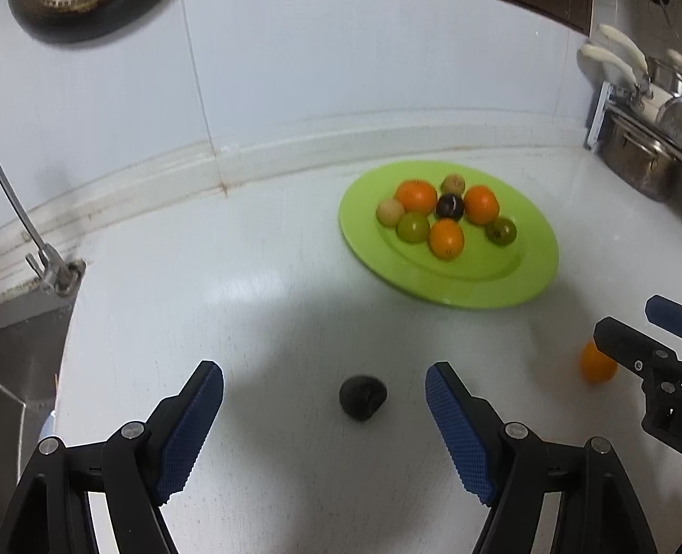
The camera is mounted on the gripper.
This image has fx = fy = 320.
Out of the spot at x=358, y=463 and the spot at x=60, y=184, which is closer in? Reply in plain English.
That's the spot at x=358, y=463.

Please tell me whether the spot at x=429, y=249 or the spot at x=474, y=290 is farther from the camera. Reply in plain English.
The spot at x=429, y=249 is deeper.

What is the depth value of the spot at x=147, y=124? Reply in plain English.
That's 0.287 m.

